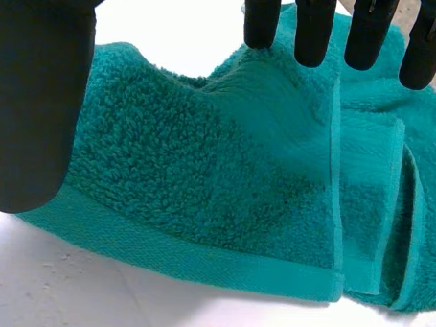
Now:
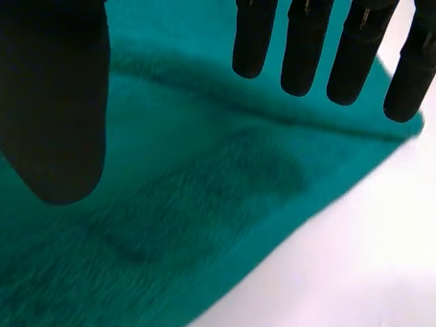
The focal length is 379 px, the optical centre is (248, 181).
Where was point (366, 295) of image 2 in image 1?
hidden
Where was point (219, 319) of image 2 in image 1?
[270, 320]
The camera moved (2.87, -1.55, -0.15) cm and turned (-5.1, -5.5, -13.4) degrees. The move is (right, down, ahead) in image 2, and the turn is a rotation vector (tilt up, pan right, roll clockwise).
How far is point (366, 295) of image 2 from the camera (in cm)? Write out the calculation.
Match in image 1: hidden, so can't triangulate
Estimated depth: about 26.4 cm
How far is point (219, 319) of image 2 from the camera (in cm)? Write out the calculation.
Match in image 1: (270, 320)
Lens distortion: small
Corrected for the turn = (270, 320) rotated by (5.1, 5.5, 13.4) degrees = (277, 289)
Disparity in x = 277 - 219 = 58 px
Pixels from centre = 277 - 248 = 29 px
Depth = (focal length * move right - pixels from centre * move ahead) / disparity = (379 * 2.87 - 29 * (-0.15)) / 58 = (1087.73 - (-4.35)) / 58 = 1092.08 / 58 = 18.8 cm
